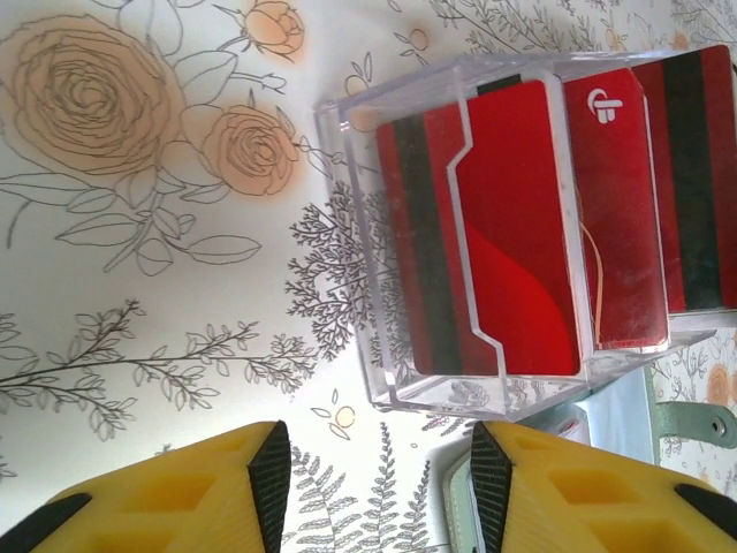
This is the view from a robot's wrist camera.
**how much sideways and how much vertical for the gripper to target the red credit card located at <607, 112>
[centimeters]**
right 7.0, up 5.8

**Ignoring left-right and up-down, how far ahead of the fingers along the tool axis is the red credit card located at <607, 112>, in centimeters? Just the number.**
7.5

